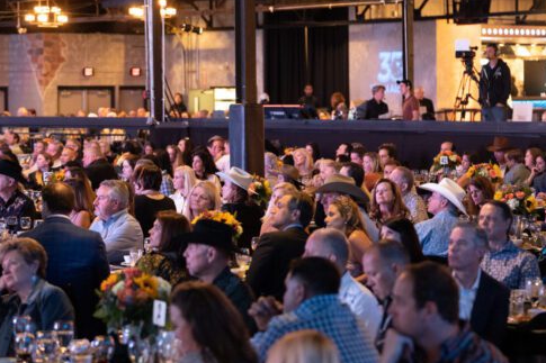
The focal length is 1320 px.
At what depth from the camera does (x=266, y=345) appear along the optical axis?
5.00 meters

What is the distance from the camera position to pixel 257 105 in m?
14.2

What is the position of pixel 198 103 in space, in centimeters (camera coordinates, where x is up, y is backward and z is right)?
(182, -3088, -174)

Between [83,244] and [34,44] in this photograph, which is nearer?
[83,244]

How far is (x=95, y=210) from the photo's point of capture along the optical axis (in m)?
10.4

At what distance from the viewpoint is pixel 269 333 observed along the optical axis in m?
5.05

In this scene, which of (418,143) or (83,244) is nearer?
(83,244)

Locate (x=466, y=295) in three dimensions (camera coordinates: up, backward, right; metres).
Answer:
(-0.57, -6.62, 0.97)

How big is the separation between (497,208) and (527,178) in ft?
22.9

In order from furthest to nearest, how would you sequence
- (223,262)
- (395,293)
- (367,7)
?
(367,7) → (223,262) → (395,293)

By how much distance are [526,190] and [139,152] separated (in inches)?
311

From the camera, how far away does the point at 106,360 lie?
5830mm

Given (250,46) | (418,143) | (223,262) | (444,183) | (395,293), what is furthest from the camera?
(418,143)

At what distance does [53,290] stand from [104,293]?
0.88 metres

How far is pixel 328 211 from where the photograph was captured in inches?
346

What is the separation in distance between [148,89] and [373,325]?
47.9ft

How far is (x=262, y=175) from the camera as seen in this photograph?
1442 cm

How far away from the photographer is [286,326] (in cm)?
503

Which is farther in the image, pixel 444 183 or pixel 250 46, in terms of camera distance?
pixel 250 46

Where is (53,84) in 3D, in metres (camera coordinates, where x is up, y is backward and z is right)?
(2.35, -31.93, -5.33)

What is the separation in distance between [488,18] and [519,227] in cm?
1674

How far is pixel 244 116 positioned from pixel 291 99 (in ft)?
54.0

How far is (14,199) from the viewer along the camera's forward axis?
1139 cm
